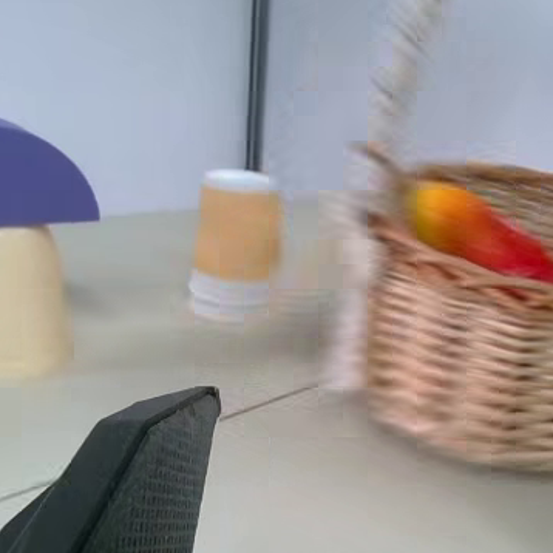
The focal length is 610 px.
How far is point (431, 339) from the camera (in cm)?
27.3
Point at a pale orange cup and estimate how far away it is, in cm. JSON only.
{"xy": [238, 235], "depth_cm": 42.1}
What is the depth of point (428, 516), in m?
0.27
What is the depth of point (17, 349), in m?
0.33
